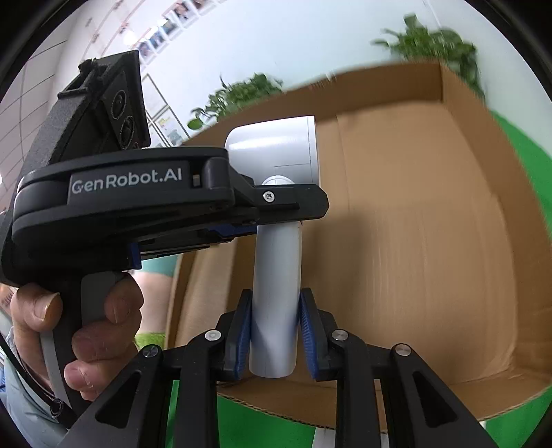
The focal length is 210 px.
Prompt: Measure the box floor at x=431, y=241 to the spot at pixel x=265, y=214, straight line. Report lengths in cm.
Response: 14.2

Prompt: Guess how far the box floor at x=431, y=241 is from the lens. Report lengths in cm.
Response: 14.0

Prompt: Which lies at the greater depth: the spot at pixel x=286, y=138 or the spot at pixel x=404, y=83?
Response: spot at pixel x=404, y=83

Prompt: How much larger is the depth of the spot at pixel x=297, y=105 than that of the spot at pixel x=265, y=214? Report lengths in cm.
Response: 13.7

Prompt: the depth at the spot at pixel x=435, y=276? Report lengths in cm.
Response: 12.9

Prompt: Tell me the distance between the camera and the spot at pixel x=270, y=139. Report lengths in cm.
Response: 10.4

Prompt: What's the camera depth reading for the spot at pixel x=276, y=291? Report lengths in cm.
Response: 10.3

